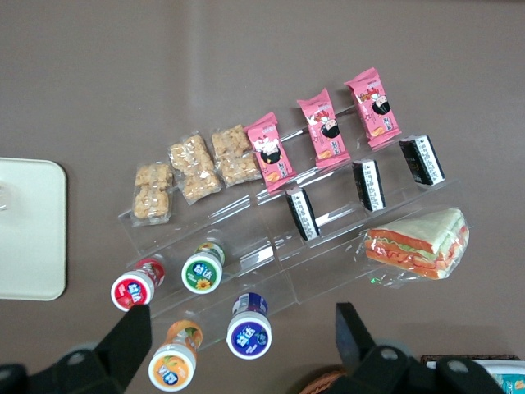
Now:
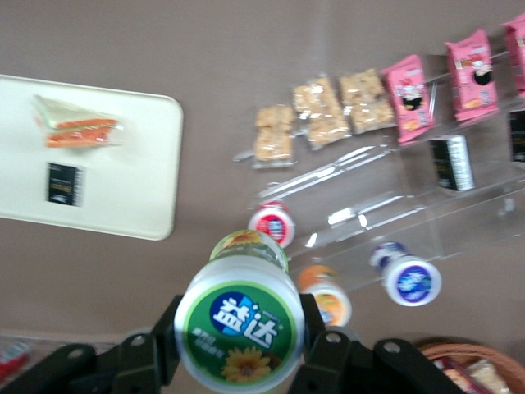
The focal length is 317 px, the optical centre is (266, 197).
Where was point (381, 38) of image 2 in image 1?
[248, 96]
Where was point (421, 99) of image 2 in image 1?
[279, 153]
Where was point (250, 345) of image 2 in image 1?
out of view
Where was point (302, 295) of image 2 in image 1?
on the gripper
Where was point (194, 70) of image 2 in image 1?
[74, 133]
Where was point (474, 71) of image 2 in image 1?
[322, 126]
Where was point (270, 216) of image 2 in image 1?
[127, 280]
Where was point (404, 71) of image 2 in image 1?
[262, 129]
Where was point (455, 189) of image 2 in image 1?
[305, 238]
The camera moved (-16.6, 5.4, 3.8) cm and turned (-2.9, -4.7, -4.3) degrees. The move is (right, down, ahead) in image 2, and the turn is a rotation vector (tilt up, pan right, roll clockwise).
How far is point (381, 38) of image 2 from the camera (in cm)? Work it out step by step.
Same point in image 1: (248, 96)
Lens distortion: small
With the camera's turn undone = (248, 96) rotated by (2.9, 4.7, 4.3) degrees = (282, 78)
Shift in x = 282 - 381 = -99 px
Pixels from centre = 282 - 266 = 16 px
Depth = (focal length × move right - pixels from centre × move ahead) / shift = (317 × (-16.6) - 16 × 3.8) / (-99) = (-5262.2 - 60.8) / (-99) = -5323 / (-99) = 53.8 cm
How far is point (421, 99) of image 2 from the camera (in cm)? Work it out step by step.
Same point in image 1: (279, 153)
Lens distortion: small
With the camera's turn undone = (279, 153) rotated by (2.9, 4.7, 4.3) degrees = (309, 138)
Shift in x = 309 - 421 = -112 px
Pixels from centre = 309 - 266 = 43 px
Depth = (focal length × move right - pixels from centre × move ahead) / shift = (317 × (-16.6) - 43 × 3.8) / (-112) = (-5262.2 - 163.4) / (-112) = -5425.6 / (-112) = 48.4 cm
